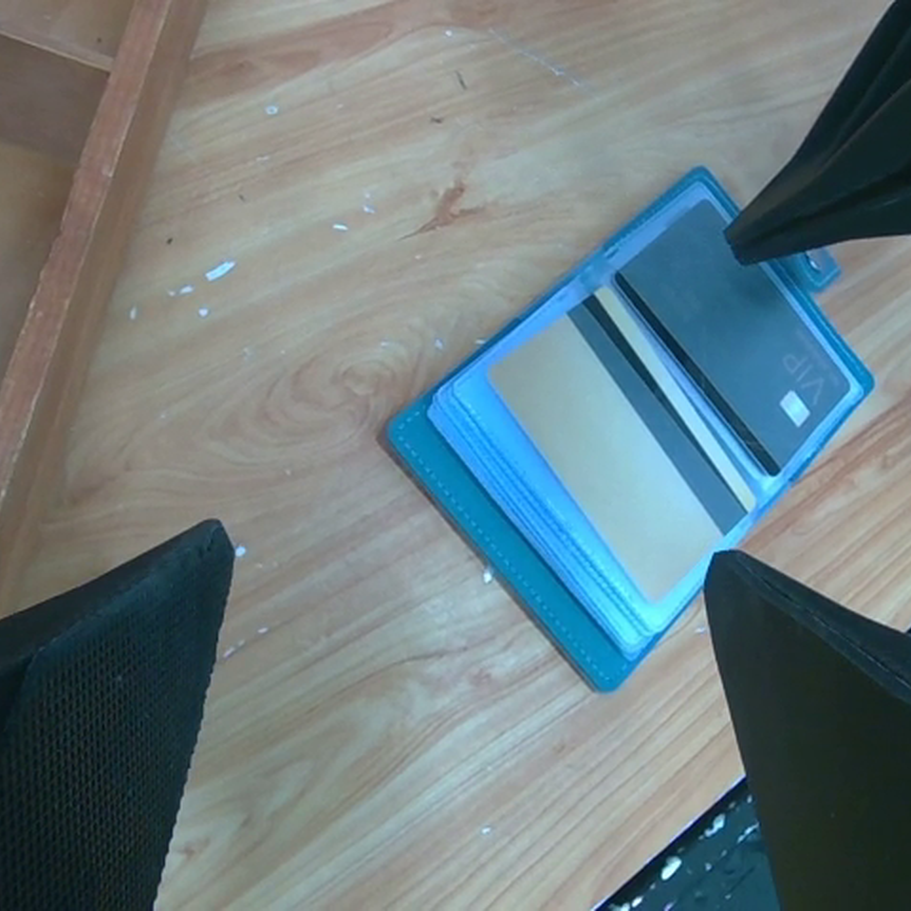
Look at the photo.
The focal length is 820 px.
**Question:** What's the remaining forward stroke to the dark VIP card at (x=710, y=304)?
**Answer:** Close to 137 mm.

